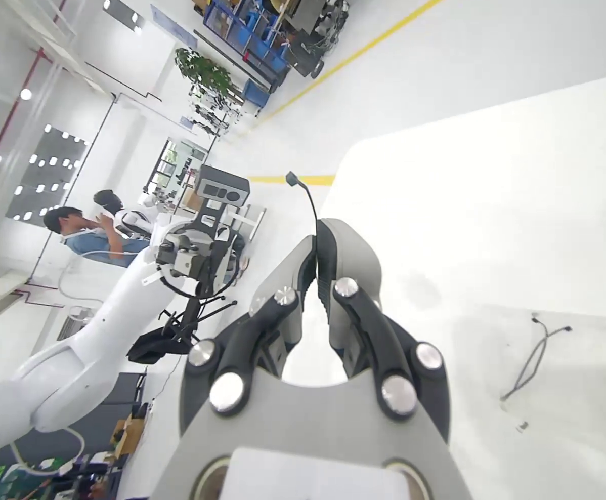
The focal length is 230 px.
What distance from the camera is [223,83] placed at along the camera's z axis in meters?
4.545

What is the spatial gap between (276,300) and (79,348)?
19.75 inches

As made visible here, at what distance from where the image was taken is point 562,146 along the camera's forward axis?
23.2cm

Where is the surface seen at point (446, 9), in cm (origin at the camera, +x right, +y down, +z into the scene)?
(100.4, -167.8, 139.0)

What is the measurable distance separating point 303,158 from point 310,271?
2554 mm

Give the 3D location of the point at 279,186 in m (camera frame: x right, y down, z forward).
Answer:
(-0.268, -0.765, 2.667)

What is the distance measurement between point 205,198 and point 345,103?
2.301m

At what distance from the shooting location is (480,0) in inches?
46.90

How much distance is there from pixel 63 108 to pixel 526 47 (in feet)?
24.622

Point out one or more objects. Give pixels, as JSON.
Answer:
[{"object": "zip tie", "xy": [311, 205]}, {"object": "clear sheet", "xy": [570, 367]}]

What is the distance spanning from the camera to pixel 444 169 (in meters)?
0.341

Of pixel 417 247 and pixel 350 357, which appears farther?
pixel 417 247

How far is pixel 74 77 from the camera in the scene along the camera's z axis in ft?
15.842

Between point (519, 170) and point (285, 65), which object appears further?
point (285, 65)

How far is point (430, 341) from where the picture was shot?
0.952 ft

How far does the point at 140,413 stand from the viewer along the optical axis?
390.1 centimetres

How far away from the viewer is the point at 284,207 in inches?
94.51

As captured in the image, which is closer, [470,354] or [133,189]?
[470,354]
